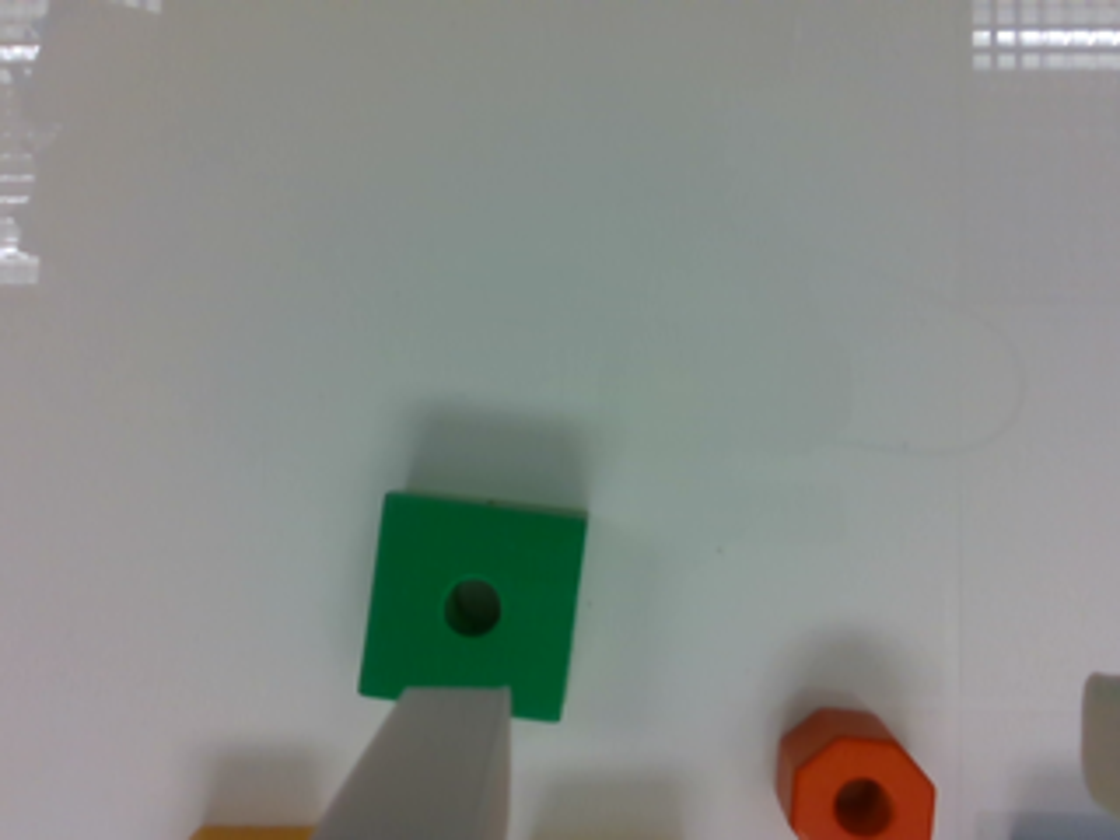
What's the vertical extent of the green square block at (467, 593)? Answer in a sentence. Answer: It's 2.7 cm tall.
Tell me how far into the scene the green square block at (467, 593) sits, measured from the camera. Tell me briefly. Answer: About 33.0 cm.
